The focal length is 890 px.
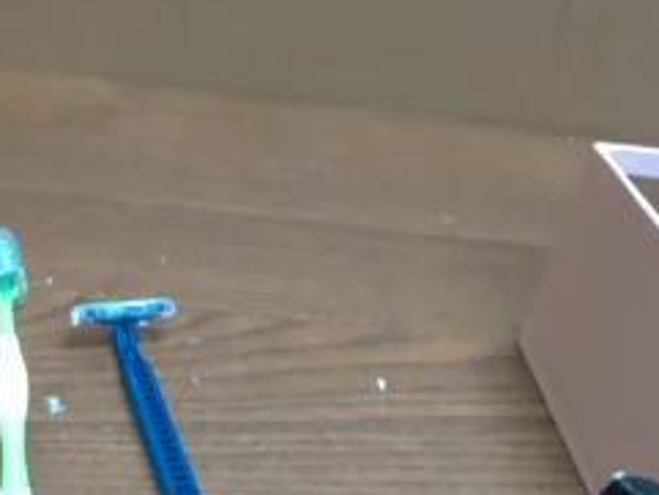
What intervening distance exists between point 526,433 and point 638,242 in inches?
3.69

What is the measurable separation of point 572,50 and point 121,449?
1.449 ft

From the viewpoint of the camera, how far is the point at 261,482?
32.5 centimetres

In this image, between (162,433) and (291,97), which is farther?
(291,97)

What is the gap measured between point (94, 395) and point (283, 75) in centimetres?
33.1

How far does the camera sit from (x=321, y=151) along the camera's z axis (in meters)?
0.56

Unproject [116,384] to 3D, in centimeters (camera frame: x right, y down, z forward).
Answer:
(-8.6, 5.5, 35.0)

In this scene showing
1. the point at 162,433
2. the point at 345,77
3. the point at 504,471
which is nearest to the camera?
the point at 162,433

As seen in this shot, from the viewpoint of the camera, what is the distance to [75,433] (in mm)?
323

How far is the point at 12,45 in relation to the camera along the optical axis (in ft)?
1.90

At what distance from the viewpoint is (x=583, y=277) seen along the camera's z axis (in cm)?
37.4

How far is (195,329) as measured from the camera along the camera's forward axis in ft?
1.28

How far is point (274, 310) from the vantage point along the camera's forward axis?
41.5 centimetres

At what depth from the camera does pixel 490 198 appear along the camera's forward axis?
1.812 feet

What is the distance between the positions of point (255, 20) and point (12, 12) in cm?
16.5

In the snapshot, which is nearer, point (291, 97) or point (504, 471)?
point (504, 471)

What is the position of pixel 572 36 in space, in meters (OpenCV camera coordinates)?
(0.159, -0.142, 0.626)

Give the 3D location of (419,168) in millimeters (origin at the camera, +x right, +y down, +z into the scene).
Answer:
(53, -50, 571)

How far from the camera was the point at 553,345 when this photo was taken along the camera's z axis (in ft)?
1.29

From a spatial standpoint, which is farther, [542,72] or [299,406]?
[542,72]

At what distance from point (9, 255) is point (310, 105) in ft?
0.98

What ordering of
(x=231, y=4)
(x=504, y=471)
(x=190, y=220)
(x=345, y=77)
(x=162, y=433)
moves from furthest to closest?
(x=345, y=77) → (x=231, y=4) → (x=190, y=220) → (x=504, y=471) → (x=162, y=433)

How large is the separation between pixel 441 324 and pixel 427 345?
0.067 ft
